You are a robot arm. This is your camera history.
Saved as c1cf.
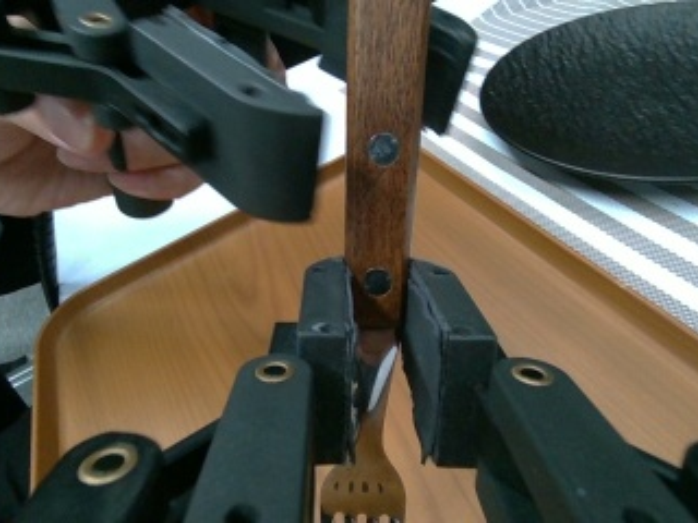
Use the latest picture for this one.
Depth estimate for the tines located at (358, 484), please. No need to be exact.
0.10 m.
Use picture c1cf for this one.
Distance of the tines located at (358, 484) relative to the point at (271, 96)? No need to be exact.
0.08 m.
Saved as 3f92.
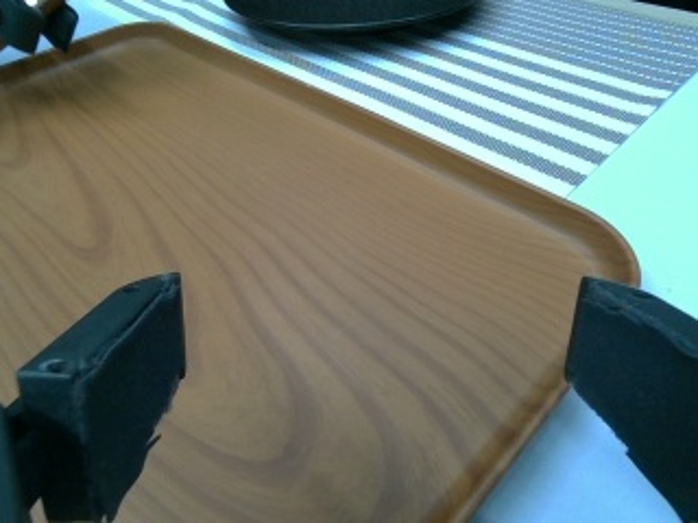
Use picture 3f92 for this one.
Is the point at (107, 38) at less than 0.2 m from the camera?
No.
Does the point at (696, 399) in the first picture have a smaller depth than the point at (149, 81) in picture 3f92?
Yes.
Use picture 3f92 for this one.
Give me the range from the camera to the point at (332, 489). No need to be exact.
0.13 m.
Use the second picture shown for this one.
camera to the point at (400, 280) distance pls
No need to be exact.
0.18 m.
